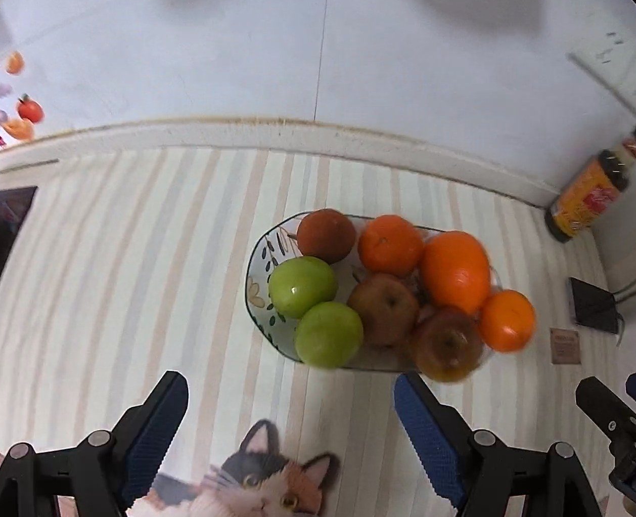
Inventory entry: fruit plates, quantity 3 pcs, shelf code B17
Operator: Is the printed cat near <252, 497> at less than 4 in from the camera?
Robot: no
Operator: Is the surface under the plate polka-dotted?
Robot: No, the surface under the plate is striped.
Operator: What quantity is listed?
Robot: 3 pcs
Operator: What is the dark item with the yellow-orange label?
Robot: It is a bottle lying or leaning near the wall on the right.
Operator: For the spot at pixel <304, 122> and the spot at pixel <134, 441>, which is farther from the camera?
Robot: the spot at pixel <304, 122>
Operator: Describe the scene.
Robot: A leaf-patterned plate piled with green, orange and brownish-red fruit sits on a striped surface against a pale wall. A dark bottle and a small black box are on the right, and a cat picture is near the bottom. Black gripper jaws with blue pads reach in from the lower edge.
Operator: What's nearer the camera in this picture, the spot at pixel <149, 160> or the spot at pixel <261, 486>?
Robot: the spot at pixel <261, 486>
Operator: Find how much deeper the spot at pixel <108, 203> is than the plate near <258, 295> in this image. Round it.
Robot: around 2 in
